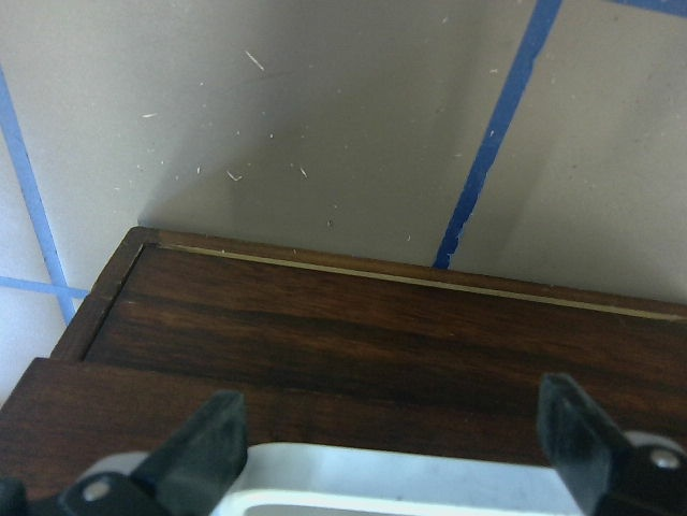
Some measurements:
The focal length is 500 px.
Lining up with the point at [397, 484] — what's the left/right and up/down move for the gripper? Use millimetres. 2 right, 22 down
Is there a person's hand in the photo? No, there isn't.
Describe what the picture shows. A gripper's two dark fingers are at a rounded white object beside dark brown wooden furniture, with a greyish surface marked with blue tape and scattered with small bits of debris beyond it.
